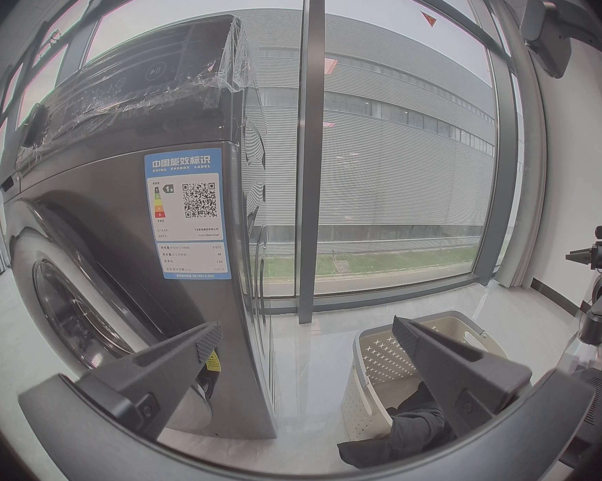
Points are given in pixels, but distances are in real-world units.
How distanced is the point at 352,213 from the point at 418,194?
414mm

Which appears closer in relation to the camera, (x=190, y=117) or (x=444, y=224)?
(x=190, y=117)

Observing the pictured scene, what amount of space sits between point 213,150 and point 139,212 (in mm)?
89

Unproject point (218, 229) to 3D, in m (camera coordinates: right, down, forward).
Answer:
(-0.069, -0.009, 0.142)

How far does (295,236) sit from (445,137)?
103.4 centimetres

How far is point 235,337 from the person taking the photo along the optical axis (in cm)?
18.6

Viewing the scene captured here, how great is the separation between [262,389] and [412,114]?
1181 mm

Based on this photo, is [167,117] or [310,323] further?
[310,323]

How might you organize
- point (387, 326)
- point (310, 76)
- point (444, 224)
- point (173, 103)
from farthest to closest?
point (444, 224) > point (310, 76) > point (387, 326) > point (173, 103)

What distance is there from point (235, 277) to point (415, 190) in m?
1.015

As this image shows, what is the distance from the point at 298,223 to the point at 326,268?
0.328m

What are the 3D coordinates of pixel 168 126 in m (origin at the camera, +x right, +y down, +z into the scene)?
(-0.105, -0.090, 0.106)

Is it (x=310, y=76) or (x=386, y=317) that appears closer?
(x=310, y=76)

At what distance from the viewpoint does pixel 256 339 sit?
0.729ft

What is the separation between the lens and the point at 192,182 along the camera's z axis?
0.126 meters

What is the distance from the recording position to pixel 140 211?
0.125 metres

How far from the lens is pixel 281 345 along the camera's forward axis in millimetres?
722

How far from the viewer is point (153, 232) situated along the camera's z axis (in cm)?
13.4

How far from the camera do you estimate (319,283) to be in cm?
95.8

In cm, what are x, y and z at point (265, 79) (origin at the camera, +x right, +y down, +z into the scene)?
(-15.5, -68.8, 59.4)

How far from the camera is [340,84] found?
0.625 m

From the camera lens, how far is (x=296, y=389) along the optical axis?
20.82 inches

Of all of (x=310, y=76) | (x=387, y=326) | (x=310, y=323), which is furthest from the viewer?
(x=310, y=323)
